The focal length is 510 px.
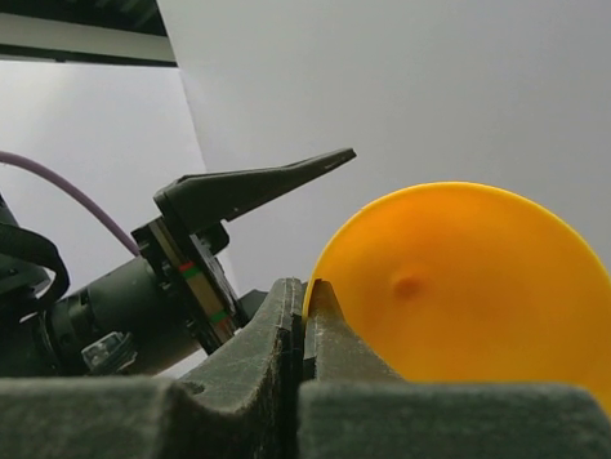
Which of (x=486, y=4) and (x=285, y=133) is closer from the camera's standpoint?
(x=486, y=4)

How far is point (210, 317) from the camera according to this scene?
232 millimetres

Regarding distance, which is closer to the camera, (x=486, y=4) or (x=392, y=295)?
(x=392, y=295)

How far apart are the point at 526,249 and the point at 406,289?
0.044 meters

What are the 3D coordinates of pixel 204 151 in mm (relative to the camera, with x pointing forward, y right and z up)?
(979, -194, 150)

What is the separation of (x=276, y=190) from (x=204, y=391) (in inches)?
5.97

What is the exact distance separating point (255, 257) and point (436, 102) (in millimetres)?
454

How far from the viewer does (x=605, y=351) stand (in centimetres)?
14.2

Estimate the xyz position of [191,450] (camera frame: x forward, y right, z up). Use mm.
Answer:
(41, -9, -18)

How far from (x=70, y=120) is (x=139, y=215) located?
0.617ft

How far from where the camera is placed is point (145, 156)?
90.7cm

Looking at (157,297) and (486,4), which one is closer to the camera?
(157,297)

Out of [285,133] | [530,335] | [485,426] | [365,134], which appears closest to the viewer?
[485,426]

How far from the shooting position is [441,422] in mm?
31

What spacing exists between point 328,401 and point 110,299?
8.85 inches

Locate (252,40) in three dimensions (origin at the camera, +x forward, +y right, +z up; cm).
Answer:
(82.6, -8.7, 30.8)

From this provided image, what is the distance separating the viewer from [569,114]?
52.0 cm

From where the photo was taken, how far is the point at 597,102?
0.499m

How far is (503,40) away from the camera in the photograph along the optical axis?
0.549 metres

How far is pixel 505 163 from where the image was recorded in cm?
57.8

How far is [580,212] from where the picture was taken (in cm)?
53.5

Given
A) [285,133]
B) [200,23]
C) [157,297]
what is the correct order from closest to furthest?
1. [157,297]
2. [285,133]
3. [200,23]

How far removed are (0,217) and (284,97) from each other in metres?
0.600
